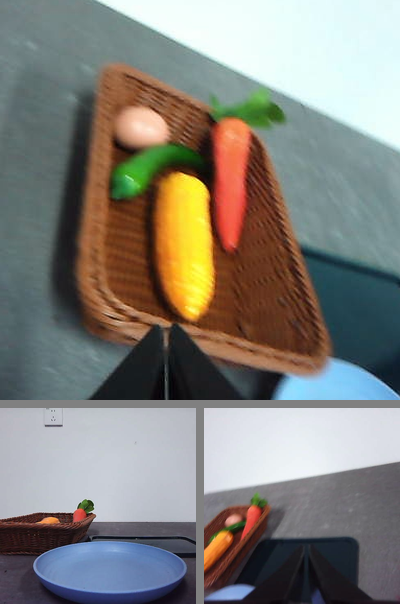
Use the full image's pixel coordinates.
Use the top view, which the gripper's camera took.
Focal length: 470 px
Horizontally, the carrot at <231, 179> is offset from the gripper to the right.
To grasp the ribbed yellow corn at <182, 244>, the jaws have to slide right.
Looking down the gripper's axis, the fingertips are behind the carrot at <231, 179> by 341 mm.
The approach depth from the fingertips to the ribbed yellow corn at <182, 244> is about 222 mm.
